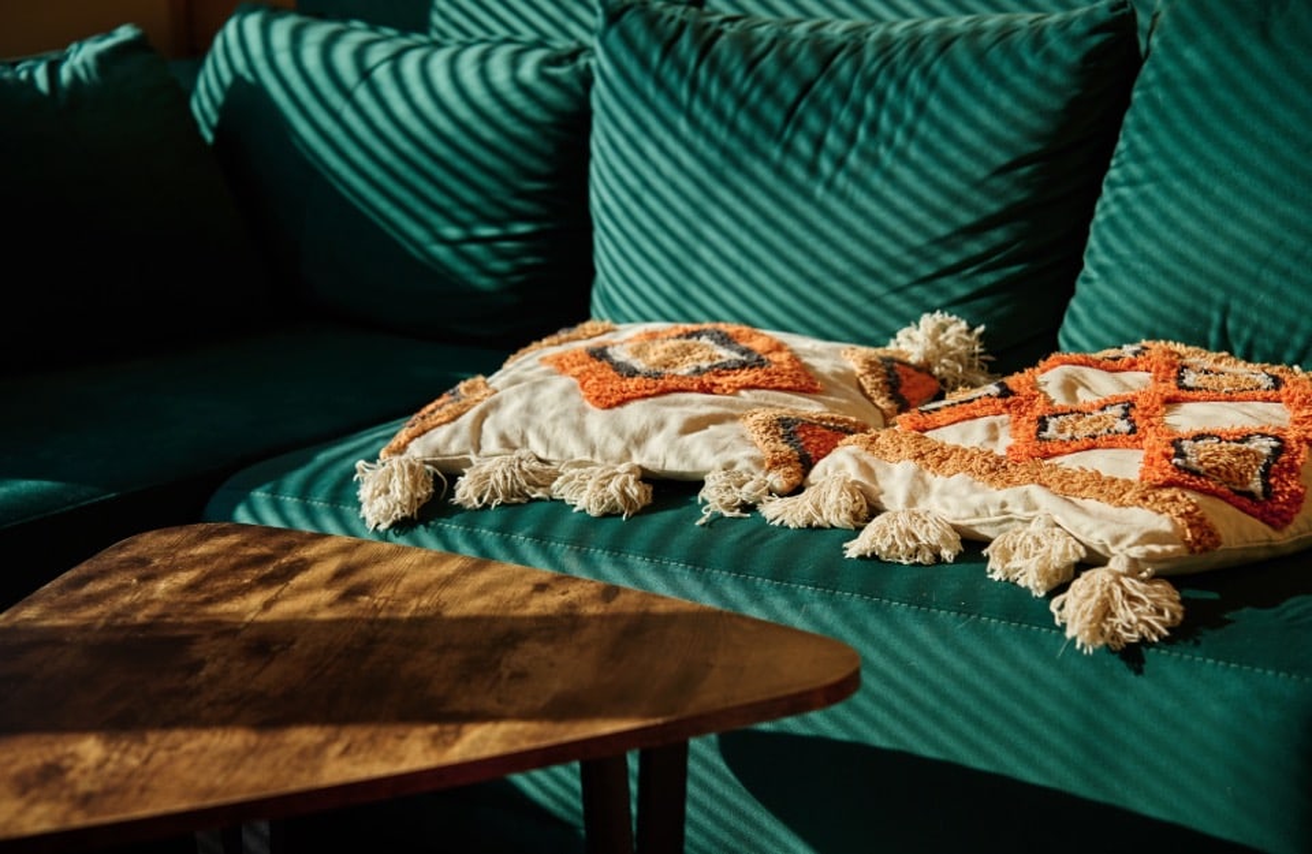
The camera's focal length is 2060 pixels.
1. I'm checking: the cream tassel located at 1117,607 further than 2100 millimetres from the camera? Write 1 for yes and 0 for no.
0
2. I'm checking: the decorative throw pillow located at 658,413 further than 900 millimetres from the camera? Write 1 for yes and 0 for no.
1
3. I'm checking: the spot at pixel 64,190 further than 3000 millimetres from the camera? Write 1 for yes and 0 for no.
0
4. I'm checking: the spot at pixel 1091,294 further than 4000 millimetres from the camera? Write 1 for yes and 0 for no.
0
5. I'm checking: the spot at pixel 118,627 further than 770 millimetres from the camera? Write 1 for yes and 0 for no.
1
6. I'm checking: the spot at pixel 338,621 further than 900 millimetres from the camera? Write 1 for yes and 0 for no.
1
